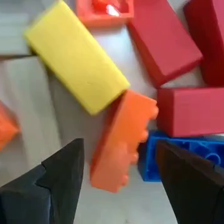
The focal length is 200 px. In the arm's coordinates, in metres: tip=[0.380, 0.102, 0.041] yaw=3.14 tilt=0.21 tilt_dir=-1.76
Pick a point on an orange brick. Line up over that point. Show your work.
Orange brick: pixel (121, 149)
Going straight down, the gripper lands at: (120, 141)
Error right in the picture: about 0.001 m
Error up in the picture: about -0.005 m
Picture right, in the arm's axes = (cos(yaw), sin(yaw)) = (cos(3.14), sin(3.14)) = (-1.000, 0.002)
Picture up, in the arm's axes = (-sin(yaw), cos(yaw)) = (-0.002, -1.000)
Move = error right * picture right + error up * picture up = 0.001 * (-1.000, 0.002) + (-0.005) * (-0.002, -1.000) = (-0.001, 0.005) m
Target = tip + move = (0.380, 0.102) + (-0.001, 0.005) = (0.379, 0.107) m
Distance to move = sqrt((-0.001)^2 + 0.005^2) = 0.005 m
Already lined up (within 0.02 m)? 0.005 < 0.02, so yes
